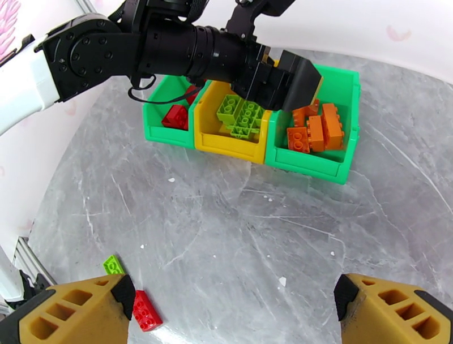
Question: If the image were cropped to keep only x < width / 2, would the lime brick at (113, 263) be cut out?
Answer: No.

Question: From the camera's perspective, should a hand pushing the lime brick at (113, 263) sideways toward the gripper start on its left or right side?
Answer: Left.

